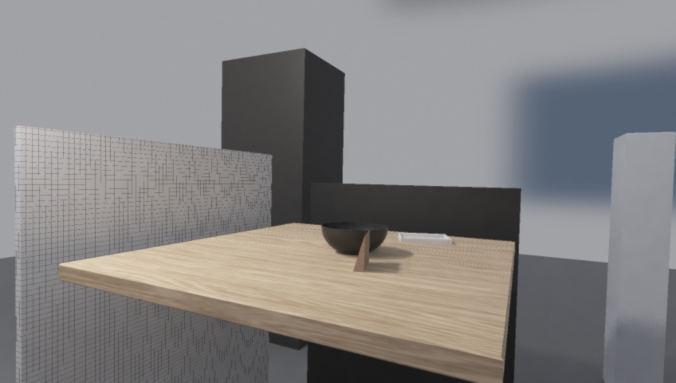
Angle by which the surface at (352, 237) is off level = 77 degrees
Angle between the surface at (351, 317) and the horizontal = 0 degrees
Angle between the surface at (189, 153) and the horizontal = 90 degrees
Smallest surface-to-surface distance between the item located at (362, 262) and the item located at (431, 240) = 257 mm
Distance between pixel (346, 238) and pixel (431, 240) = 300 mm
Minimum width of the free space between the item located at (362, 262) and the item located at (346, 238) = 27 mm
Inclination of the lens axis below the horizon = 2 degrees
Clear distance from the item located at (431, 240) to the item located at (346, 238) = 119 mm
